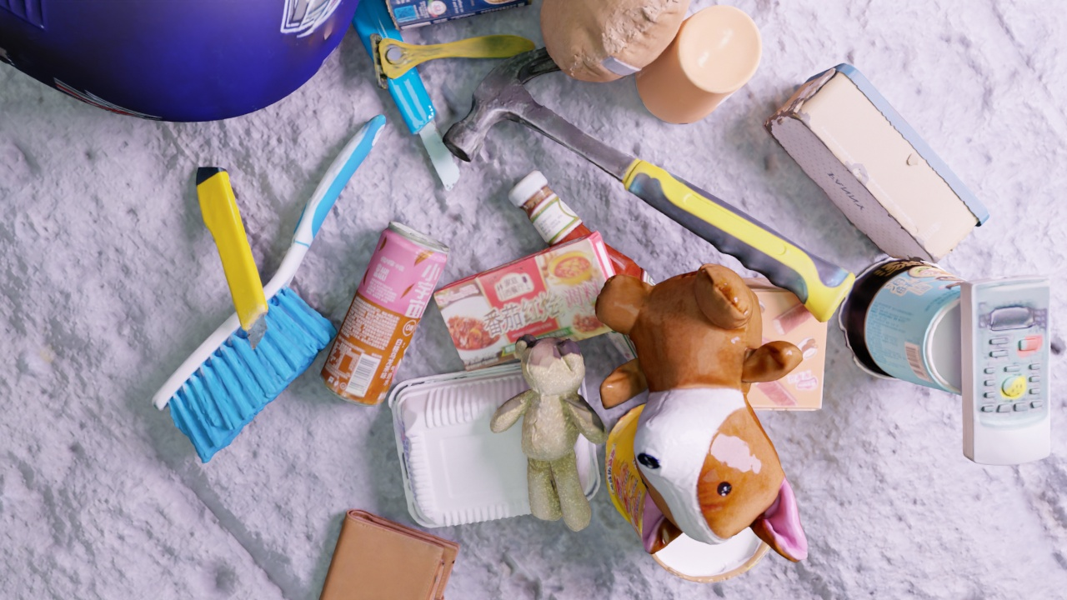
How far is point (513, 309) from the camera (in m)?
0.607
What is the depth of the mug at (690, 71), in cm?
57.8
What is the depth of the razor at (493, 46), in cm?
61.3
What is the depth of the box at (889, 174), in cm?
60.9
